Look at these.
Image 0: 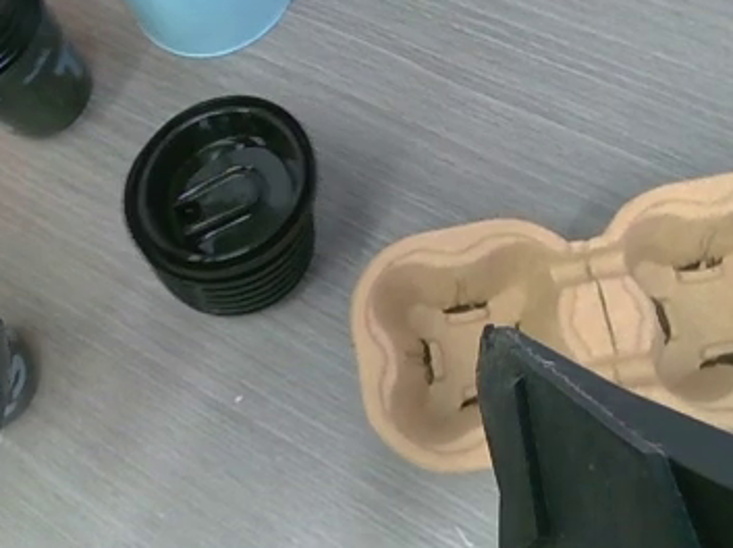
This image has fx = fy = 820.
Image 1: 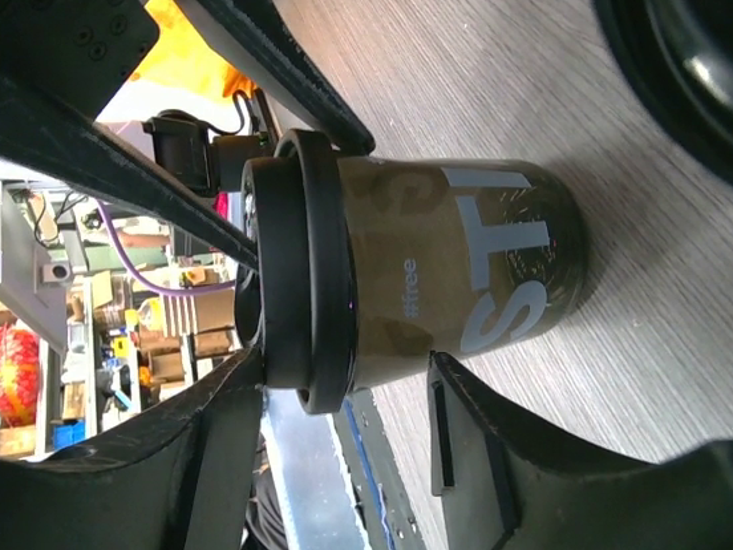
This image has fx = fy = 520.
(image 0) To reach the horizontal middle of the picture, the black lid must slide right.
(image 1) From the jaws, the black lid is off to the right as seen in the photo.
